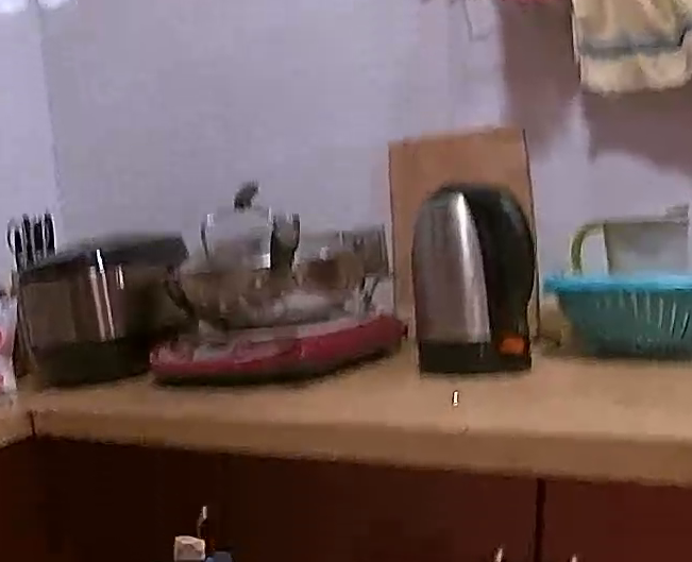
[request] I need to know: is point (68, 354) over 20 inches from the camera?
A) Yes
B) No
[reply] A
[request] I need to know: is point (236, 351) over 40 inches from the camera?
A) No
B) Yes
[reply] A
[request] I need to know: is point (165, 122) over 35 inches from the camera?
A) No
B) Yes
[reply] B
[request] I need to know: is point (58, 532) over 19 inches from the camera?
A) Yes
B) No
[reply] A
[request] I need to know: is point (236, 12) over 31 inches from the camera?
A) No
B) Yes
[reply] B
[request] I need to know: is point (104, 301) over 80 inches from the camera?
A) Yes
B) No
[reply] B
